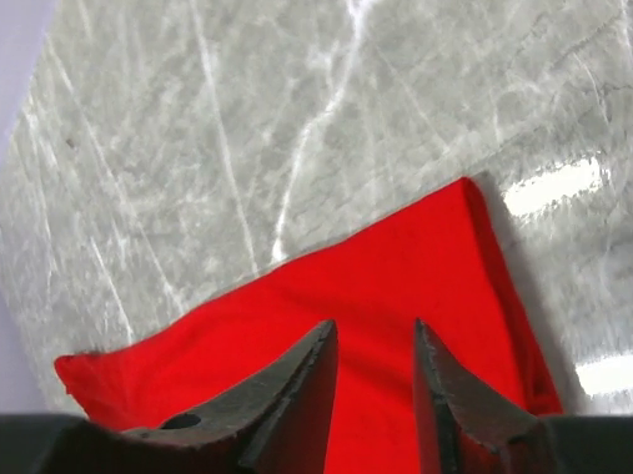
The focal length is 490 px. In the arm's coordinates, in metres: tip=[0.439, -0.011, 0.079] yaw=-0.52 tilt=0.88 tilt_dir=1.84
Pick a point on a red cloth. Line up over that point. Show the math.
Red cloth: at (428, 262)
Spot straight below the gripper: (481, 282)
Error right in the image ≈ -0.026 m
Error up in the image ≈ 0.003 m
Image right, in the arm's axes = (cos(yaw), sin(yaw)) = (cos(-0.52), sin(-0.52)) = (0.868, -0.497)
Image up, in the arm's axes = (-sin(yaw), cos(yaw)) = (0.497, 0.868)
Move = error right × image right + error up × image up = -0.026 × (0.868, -0.497) + 0.003 × (0.497, 0.868) = (-0.021, 0.016) m
Goal = tip + move = (0.439, -0.011) + (-0.021, 0.016) = (0.418, 0.005) m
Length of the move = √((-0.021)² + 0.016²) = 0.026 m
Lined up to begin with (within 0.02 m)? 0.026 ≥ 0.02, so no
